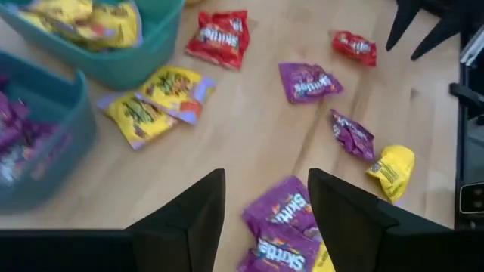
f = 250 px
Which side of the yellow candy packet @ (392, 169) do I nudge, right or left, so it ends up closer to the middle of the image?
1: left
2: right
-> 2
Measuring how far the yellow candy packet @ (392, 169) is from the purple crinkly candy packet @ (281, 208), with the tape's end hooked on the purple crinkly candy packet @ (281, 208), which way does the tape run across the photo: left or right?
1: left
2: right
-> 2
